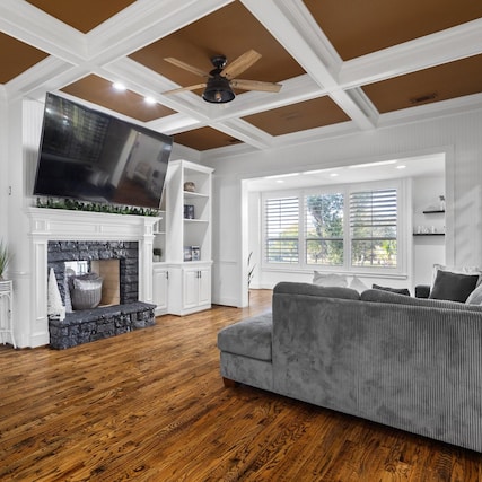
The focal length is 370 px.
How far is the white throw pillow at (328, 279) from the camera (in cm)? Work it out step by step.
Edges: (312, 277), (348, 282)
Real size ~ 36.7 cm
Apparent size = sqrt((348 - 312)**2 + (282 - 277)**2) = 36 px
Depth = focal length * real size / apparent size = 370 * 36.7 / 36 = 377.2 cm
